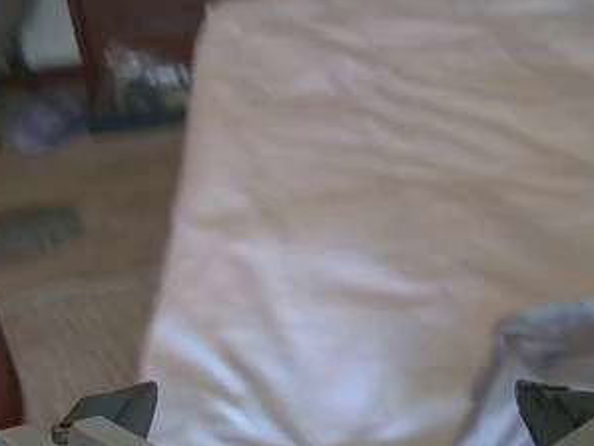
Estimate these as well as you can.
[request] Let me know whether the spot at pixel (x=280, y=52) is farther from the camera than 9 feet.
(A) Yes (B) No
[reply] B
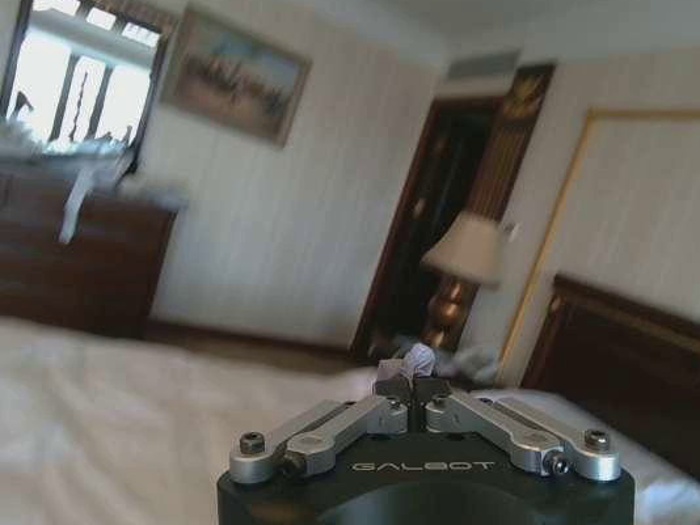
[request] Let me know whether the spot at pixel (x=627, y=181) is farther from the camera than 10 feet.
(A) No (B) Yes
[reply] A
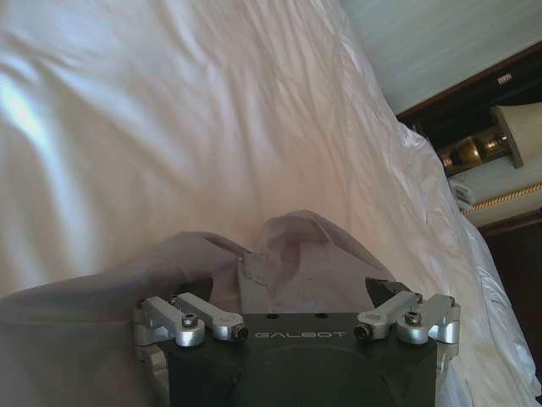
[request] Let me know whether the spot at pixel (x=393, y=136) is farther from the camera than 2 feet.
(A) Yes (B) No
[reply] A
